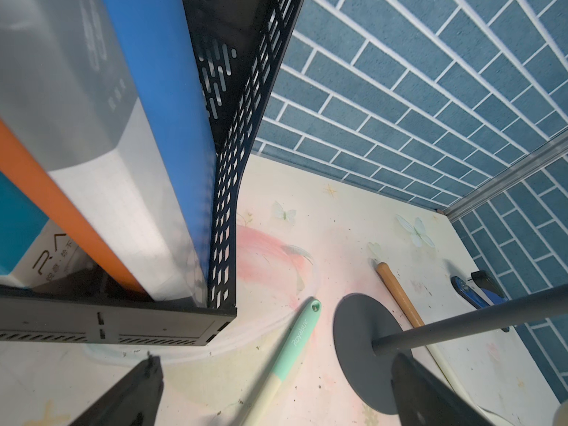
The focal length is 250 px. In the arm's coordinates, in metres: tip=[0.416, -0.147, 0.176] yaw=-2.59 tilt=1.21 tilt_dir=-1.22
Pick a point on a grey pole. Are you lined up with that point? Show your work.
Grey pole: at (507, 312)
Where the gripper would land if lowered vertically: (182, 403)
Error right in the picture ≈ 0.212 m
Error up in the picture ≈ 0.054 m
Picture right, in the arm's axes = (cos(yaw), sin(yaw)) = (cos(-2.59), sin(-2.59)) = (-0.852, -0.524)
Picture up, in the arm's axes = (-sin(yaw), cos(yaw)) = (0.524, -0.852)
Move = error right × picture right + error up × picture up = 0.212 × (-0.852, -0.524) + 0.054 × (0.524, -0.852) = (-0.152, -0.157) m
Target = tip + move = (0.416, -0.147) + (-0.152, -0.157) = (0.264, -0.304) m
Distance to move = √((-0.152)² + (-0.157)²) = 0.219 m
Lined up (within 0.02 m)? 0.219 ≥ 0.02, so no
